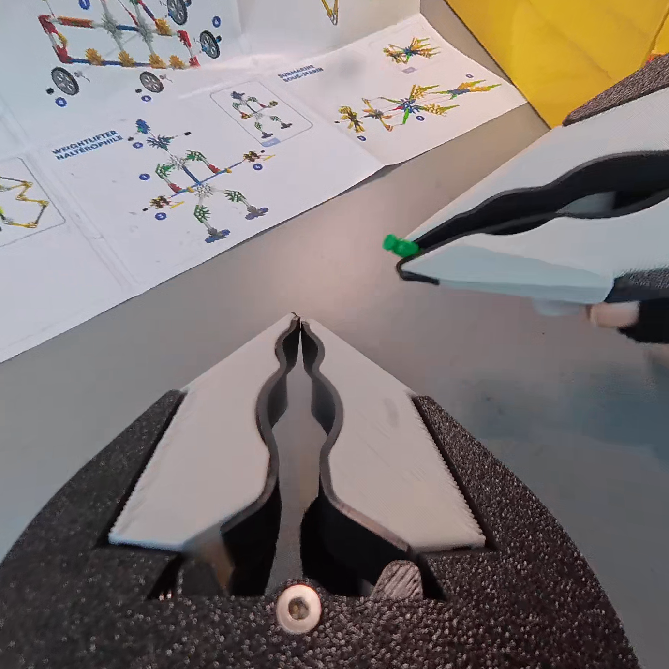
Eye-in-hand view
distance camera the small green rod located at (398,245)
approximately 5.8 inches
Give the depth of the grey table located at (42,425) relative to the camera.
approximately 6.4 inches
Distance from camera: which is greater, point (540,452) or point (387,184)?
point (387,184)
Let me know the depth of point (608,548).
approximately 6.9 inches
